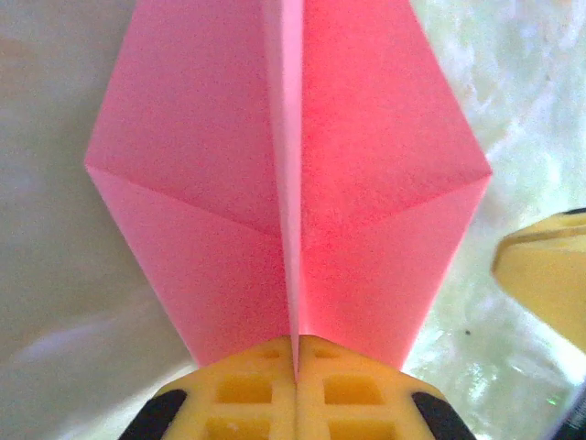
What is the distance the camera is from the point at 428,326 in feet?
0.53

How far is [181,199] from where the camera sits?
0.07 m

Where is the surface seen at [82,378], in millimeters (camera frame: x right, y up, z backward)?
(-49, -37, -83)

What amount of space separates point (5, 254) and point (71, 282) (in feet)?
0.04

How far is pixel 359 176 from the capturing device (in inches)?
3.17

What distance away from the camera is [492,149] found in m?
0.17

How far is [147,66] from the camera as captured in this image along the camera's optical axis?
0.232 feet

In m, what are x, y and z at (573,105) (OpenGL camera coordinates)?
(0.166, 0.067, -0.210)

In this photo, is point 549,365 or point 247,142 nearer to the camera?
point 247,142

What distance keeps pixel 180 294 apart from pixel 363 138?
0.05 meters

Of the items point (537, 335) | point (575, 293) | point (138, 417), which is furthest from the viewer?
point (537, 335)

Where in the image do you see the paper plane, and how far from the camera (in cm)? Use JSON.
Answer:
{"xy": [366, 165], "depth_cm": 8.0}

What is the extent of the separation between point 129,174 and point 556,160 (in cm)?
23.4

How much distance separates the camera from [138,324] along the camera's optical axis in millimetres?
89

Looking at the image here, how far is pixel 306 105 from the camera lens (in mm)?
78

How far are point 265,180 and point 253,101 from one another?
0.65 inches

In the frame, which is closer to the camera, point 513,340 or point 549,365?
point 513,340

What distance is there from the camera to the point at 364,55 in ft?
0.26
